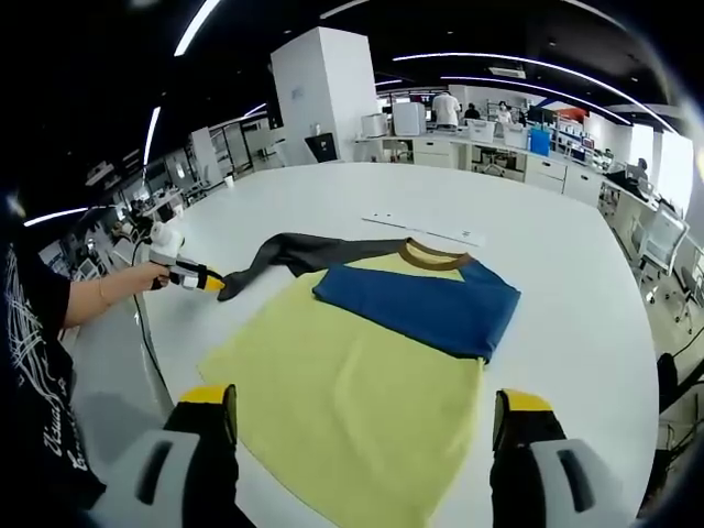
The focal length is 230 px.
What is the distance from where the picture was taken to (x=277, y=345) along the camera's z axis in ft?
0.998

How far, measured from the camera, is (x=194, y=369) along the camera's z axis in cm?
28.0

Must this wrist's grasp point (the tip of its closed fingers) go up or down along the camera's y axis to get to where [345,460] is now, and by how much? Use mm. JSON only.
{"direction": "down", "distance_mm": 121}

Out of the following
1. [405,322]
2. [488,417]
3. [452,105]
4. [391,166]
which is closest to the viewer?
[488,417]

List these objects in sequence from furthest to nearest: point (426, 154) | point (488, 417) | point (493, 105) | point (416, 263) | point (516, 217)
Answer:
point (493, 105) → point (426, 154) → point (516, 217) → point (416, 263) → point (488, 417)

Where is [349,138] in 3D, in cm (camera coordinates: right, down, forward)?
(-16.6, -178.8, 246.8)

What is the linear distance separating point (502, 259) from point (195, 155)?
21.173 feet

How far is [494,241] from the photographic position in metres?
0.430

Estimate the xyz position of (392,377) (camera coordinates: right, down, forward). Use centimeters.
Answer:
(3.4, 11.0, 24.9)

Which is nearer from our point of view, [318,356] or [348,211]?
[318,356]

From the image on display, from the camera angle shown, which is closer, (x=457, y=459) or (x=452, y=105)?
(x=457, y=459)

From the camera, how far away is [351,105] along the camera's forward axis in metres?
2.284

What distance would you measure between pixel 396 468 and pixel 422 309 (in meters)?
0.210

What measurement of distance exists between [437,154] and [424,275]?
83.33 inches

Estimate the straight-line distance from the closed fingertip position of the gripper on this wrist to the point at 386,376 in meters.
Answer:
0.135

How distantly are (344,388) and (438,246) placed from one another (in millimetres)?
320

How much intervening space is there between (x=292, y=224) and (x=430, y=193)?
0.433 metres

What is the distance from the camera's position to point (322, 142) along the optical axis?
2.286 m

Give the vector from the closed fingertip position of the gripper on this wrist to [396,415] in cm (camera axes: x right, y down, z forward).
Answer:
(2.4, 8.4, 8.5)

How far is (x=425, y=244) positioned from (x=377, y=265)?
0.380 ft

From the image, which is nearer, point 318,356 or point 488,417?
point 488,417

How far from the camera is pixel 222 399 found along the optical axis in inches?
3.08

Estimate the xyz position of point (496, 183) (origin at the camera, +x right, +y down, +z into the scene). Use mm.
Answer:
(511, -378, 718)

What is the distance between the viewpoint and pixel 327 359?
280mm

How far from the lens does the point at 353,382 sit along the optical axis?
0.251 metres

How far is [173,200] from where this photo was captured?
138.96 inches

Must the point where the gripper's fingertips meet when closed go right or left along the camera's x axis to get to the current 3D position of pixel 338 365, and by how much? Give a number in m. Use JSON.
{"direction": "left", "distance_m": 0.041}
